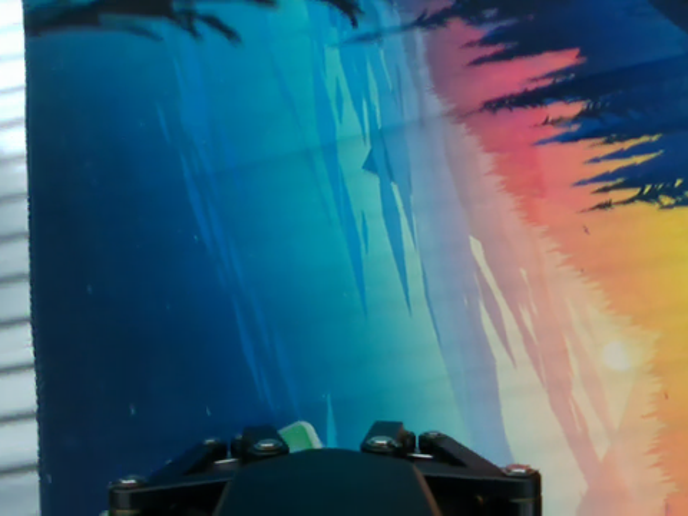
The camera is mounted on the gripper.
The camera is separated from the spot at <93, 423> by 493 millimetres.
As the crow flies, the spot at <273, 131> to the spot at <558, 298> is 280 millimetres.
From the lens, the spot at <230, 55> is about 612 millimetres away.
